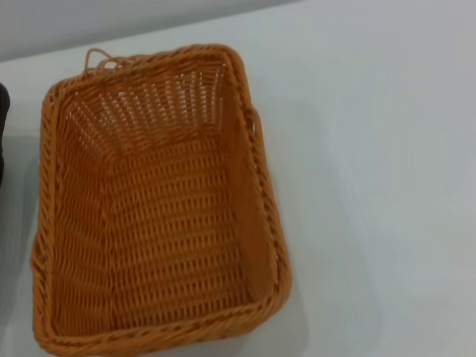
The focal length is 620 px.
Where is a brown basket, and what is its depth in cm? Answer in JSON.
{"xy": [157, 202], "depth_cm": 60.4}
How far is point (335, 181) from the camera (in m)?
0.584
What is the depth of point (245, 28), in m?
0.723
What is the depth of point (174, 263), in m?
0.563
